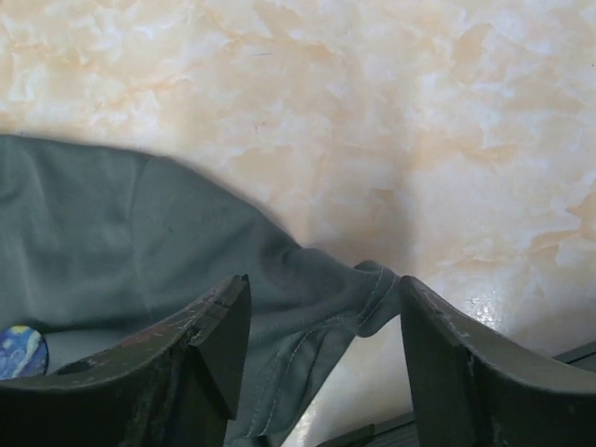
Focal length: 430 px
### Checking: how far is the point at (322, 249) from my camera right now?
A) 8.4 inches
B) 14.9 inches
A

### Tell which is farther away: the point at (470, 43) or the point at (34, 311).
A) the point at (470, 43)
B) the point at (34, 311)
B

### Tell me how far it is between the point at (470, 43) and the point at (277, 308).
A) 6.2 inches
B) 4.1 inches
A

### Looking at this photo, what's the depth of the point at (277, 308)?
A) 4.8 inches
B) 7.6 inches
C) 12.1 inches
B

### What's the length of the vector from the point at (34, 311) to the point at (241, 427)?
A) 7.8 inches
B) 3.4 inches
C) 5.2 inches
C

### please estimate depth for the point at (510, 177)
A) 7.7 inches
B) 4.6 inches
A

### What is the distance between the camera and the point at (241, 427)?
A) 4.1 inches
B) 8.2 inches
B

